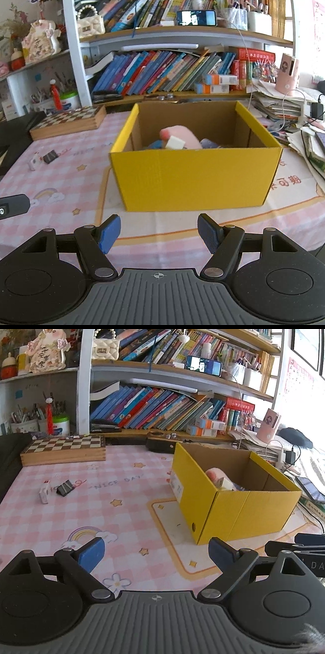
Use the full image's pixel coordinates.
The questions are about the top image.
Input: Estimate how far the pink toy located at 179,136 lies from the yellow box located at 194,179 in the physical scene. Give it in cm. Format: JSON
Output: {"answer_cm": 12.7}
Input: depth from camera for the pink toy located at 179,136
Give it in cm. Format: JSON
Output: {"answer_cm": 35.9}
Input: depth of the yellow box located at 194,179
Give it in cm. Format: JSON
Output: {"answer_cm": 25.8}
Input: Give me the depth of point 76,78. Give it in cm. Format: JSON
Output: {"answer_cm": 63.0}
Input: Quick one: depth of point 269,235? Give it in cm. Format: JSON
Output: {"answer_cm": 7.4}
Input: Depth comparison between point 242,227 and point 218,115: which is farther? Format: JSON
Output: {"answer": "point 218,115"}
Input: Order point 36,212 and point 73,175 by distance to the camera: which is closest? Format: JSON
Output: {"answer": "point 36,212"}
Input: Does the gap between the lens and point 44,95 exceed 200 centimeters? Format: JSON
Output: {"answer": false}
